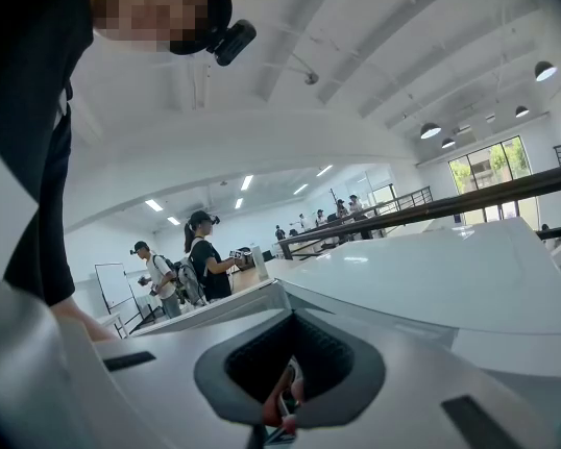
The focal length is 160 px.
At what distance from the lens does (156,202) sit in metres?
3.680

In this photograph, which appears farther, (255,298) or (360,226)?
(360,226)

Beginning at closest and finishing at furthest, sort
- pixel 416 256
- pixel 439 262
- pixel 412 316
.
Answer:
pixel 412 316 → pixel 439 262 → pixel 416 256

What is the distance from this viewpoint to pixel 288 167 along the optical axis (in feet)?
8.810

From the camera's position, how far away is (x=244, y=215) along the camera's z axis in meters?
4.744

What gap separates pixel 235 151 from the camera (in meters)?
2.355

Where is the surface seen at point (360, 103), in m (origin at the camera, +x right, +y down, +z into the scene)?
(2.003, -3.217, 3.266)

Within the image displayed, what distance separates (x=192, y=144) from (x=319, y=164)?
88.23 inches

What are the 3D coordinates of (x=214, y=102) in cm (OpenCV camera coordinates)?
(-118.6, -212.6, 230.7)

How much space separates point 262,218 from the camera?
4753 millimetres

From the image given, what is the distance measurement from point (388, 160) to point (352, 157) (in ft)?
5.173

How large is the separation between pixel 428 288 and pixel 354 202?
14.977 ft

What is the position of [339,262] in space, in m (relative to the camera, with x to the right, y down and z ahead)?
(0.127, 0.081, 0.319)

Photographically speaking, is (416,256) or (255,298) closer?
(416,256)

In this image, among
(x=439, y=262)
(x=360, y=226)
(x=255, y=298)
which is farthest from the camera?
(x=360, y=226)

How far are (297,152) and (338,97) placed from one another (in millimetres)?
1967

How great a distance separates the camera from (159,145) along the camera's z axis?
6.398 ft

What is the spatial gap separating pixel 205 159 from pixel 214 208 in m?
2.695

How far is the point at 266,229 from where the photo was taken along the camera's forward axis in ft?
15.438

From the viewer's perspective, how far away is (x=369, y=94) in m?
2.925

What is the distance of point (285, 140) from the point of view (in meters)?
2.704

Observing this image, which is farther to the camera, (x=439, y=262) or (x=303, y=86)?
(x=303, y=86)

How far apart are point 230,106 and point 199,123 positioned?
2.116 ft
